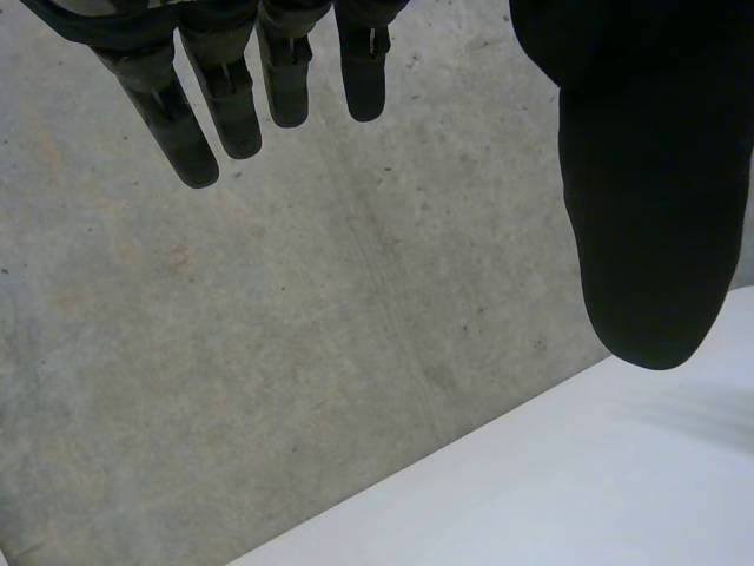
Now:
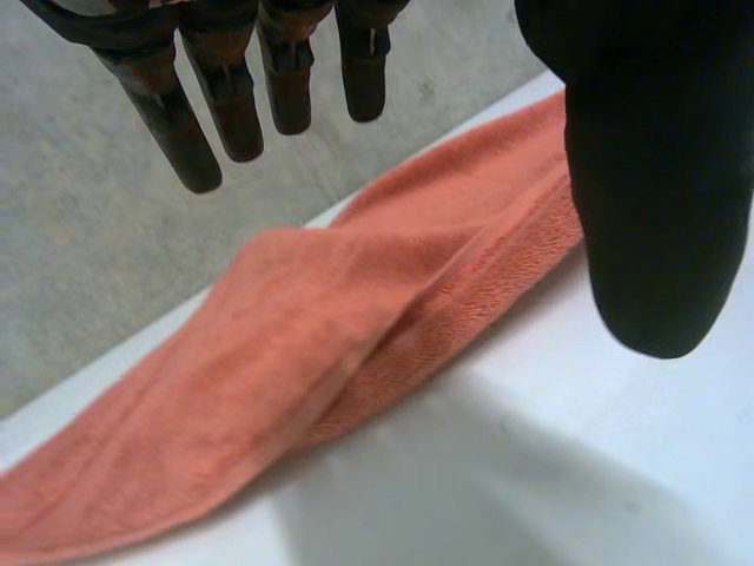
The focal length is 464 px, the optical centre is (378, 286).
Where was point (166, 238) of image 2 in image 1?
[292, 466]
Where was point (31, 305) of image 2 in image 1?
[172, 515]
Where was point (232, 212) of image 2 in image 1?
[352, 447]
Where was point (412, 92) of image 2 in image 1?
[527, 347]
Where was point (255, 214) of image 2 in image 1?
[371, 449]
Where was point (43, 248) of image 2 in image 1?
[194, 466]
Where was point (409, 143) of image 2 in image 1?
[519, 392]
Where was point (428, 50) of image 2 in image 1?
[544, 311]
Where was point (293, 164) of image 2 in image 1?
[412, 407]
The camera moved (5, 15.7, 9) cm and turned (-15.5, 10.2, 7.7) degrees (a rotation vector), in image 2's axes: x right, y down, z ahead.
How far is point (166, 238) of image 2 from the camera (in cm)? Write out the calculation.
In image 1: (292, 466)
Lens distortion: small
With the camera's turn undone = (292, 466) rotated by (15.5, -10.2, -7.7) degrees = (228, 352)
Disparity in y = 352 − 238 = 114 px
Pixels from centre = 352 − 286 = 66 px
Depth = (focal length × move down − pixels from centre × move ahead) / disparity = (464 × 15.7 − 66 × 9) / 114 = (7284.8 − 594) / 114 = 6690.8 / 114 = 58.7 cm
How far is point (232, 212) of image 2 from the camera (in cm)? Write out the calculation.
In image 1: (352, 447)
Lens distortion: small
With the camera's turn undone = (352, 447) rotated by (15.5, -10.2, -7.7) degrees = (284, 325)
Disparity in y = 325 − 212 = 113 px
Pixels from centre = 325 − 286 = 39 px
Depth = (focal length × move down − pixels from centre × move ahead) / disparity = (464 × 15.7 − 39 × 9) / 113 = (7284.8 − 351) / 113 = 6933.8 / 113 = 61.4 cm
